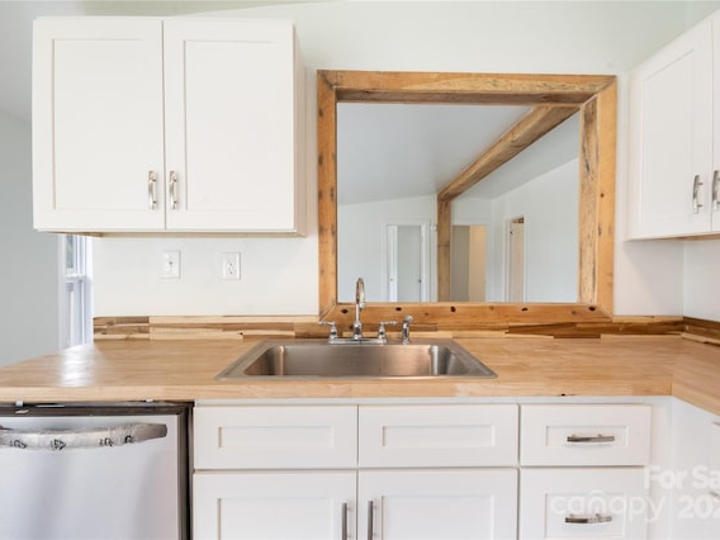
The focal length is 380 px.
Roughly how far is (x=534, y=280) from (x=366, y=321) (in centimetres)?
354

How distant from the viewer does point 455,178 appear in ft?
14.3

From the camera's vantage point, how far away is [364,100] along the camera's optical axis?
174 cm

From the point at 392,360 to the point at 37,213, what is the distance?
1.36 m

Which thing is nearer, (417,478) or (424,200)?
(417,478)

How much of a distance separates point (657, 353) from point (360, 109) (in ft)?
7.42

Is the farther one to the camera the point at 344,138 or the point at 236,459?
the point at 344,138

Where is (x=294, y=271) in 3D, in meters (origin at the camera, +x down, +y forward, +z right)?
(0.01, 1.65, -0.28)

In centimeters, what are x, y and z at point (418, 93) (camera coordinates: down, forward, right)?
(-77, 166, 26)

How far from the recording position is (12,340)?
8.96ft

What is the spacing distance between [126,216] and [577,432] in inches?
61.0

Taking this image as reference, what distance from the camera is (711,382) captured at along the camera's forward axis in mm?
1006

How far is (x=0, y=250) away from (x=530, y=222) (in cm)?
496

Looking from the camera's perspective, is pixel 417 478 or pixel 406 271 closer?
pixel 417 478

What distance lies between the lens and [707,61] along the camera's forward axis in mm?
1186

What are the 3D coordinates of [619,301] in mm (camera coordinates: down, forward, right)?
(136, 1662, 1140)

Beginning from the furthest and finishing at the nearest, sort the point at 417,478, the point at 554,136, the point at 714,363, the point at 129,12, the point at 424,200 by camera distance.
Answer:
the point at 424,200 → the point at 554,136 → the point at 129,12 → the point at 714,363 → the point at 417,478

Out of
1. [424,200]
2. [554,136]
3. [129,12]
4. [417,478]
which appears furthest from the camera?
[424,200]

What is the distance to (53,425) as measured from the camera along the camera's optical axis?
1004 millimetres

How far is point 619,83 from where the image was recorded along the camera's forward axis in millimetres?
1631

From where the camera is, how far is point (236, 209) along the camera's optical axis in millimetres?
1329

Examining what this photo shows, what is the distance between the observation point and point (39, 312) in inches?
116

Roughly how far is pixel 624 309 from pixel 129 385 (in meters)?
1.88
